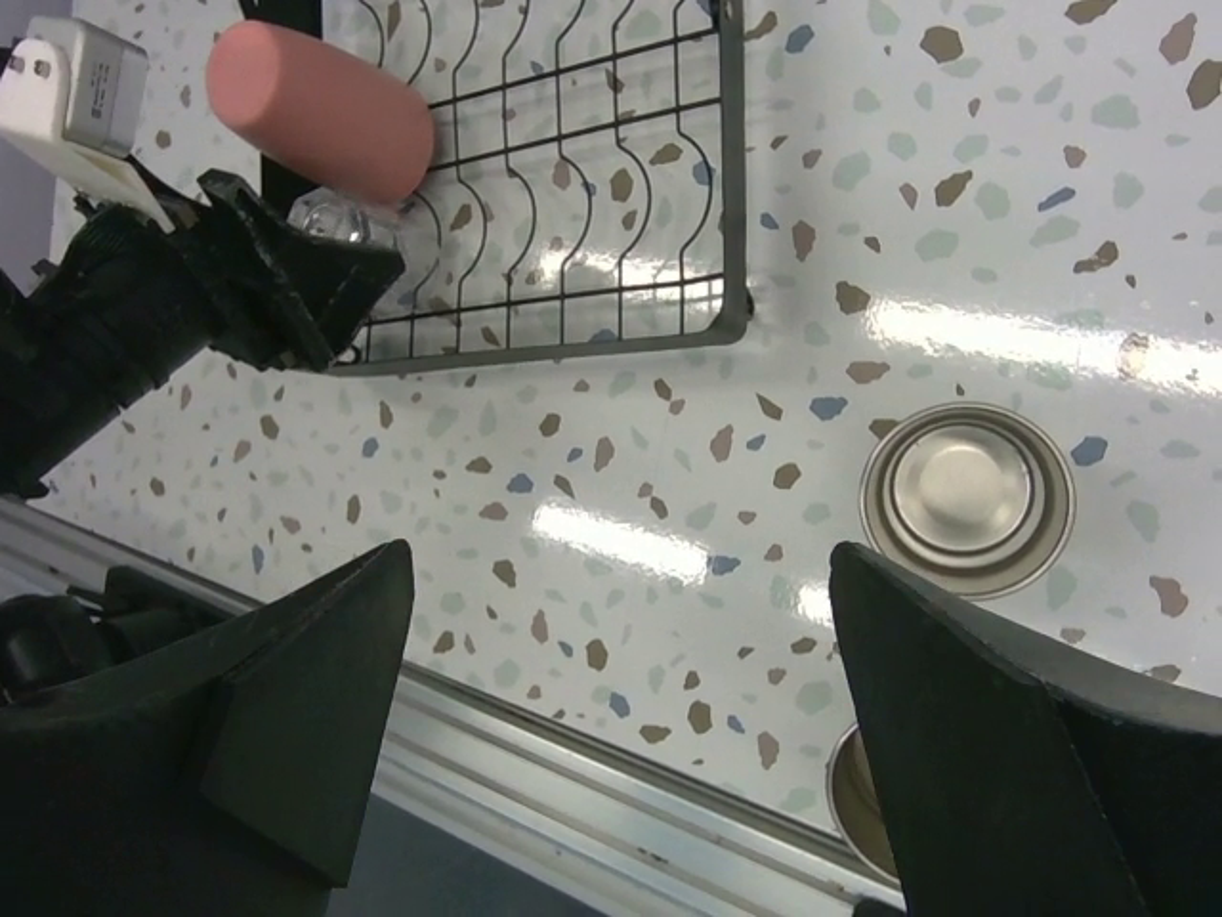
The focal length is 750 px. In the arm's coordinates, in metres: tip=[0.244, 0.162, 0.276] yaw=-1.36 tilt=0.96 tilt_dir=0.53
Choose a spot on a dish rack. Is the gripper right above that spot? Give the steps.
Dish rack: pixel (575, 224)
Spot straight below the gripper: (830, 510)
Gap right in the image ≈ -0.146 m
Gap up in the image ≈ 0.167 m
Image right, in the arm's axes = (cos(yaw), sin(yaw)) = (cos(-1.36), sin(-1.36)) = (0.209, -0.978)
Image up, in the arm's axes = (-sin(yaw), cos(yaw)) = (0.978, 0.209)
Move = gap right × image right + gap up × image up = -0.146 × (0.209, -0.978) + 0.167 × (0.978, 0.209) = (0.133, 0.178) m
New position = tip + move = (0.244, 0.162) + (0.133, 0.178) = (0.377, 0.340) m
Length of the move = √(0.133² + 0.178²) = 0.222 m
Lined up (within 0.02 m)? 0.222 ≥ 0.02, so no
